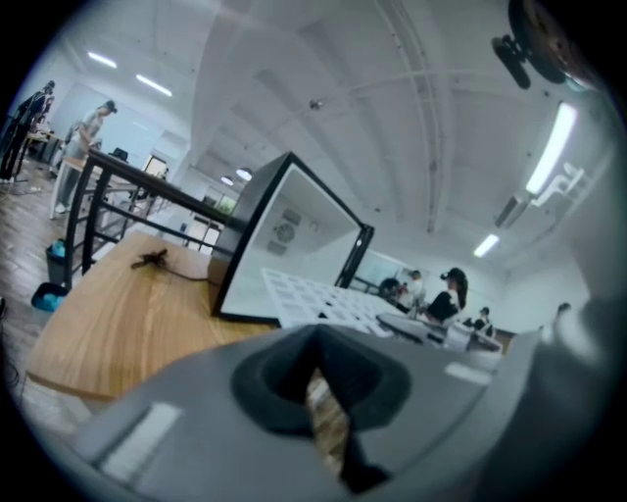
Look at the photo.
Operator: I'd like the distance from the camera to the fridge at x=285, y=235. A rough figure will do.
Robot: about 2 feet
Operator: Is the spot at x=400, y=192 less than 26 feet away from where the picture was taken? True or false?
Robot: true
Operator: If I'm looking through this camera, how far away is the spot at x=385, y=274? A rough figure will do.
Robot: about 15 feet
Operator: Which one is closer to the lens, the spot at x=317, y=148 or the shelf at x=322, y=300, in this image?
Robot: the shelf at x=322, y=300
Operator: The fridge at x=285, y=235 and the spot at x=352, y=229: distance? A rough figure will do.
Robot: about 1 foot
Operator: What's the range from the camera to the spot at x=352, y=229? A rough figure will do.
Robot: about 2 feet
